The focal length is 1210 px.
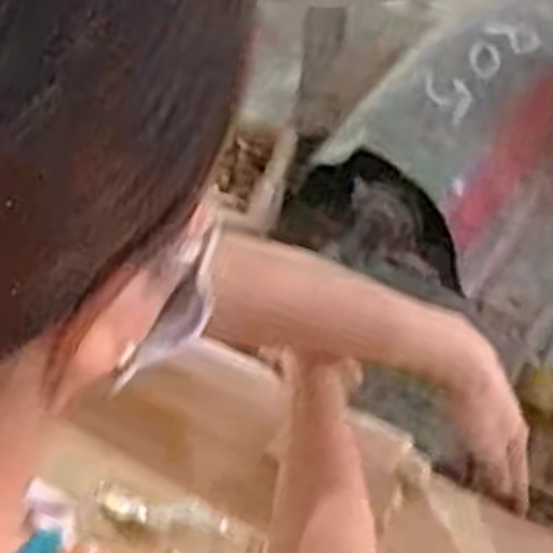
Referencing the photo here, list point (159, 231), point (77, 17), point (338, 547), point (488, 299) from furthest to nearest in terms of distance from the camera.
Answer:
point (488, 299), point (338, 547), point (159, 231), point (77, 17)

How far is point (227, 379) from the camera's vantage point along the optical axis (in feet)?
3.02

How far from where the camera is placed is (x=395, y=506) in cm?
92.5

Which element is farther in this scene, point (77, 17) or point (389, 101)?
point (389, 101)

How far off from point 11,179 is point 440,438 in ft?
2.61

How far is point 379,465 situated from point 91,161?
21.84 inches

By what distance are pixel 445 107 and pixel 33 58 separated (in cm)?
82.1

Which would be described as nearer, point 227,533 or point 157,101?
point 157,101

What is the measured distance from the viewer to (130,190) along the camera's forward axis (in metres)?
0.38

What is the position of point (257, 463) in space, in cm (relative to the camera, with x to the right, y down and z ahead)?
(-1.4, 14.4, 93.1)

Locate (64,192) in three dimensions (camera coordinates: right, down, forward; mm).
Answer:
(-65, -26, 369)

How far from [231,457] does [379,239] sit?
291 millimetres

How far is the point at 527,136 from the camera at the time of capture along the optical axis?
1.19m

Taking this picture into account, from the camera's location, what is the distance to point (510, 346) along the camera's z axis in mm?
1121

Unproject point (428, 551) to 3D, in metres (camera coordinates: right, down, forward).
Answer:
(0.113, 0.205, 0.903)

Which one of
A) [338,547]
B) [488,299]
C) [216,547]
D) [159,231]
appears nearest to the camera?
[159,231]

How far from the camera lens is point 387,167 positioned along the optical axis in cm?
112.6

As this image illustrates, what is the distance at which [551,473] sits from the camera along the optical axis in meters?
1.12

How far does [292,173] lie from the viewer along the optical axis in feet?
3.98

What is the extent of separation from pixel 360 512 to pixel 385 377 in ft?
1.24

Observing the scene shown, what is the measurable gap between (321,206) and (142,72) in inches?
31.14

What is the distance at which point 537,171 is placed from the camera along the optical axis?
1.20 metres

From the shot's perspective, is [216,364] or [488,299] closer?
[216,364]
